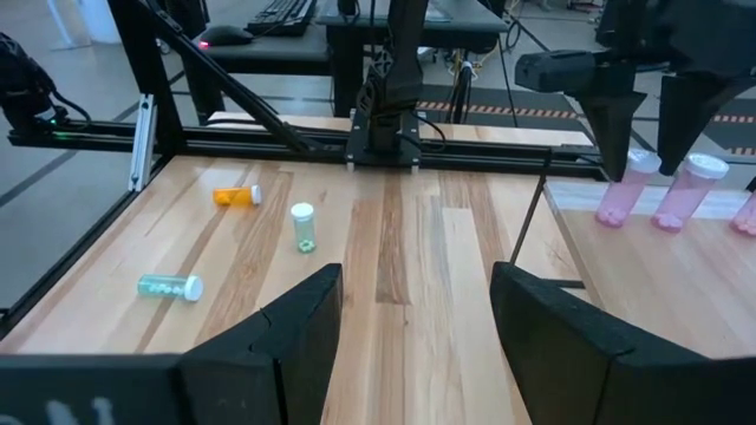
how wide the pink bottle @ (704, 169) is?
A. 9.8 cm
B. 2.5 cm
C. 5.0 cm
B.
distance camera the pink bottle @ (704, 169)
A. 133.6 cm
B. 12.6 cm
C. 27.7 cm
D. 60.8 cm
C.
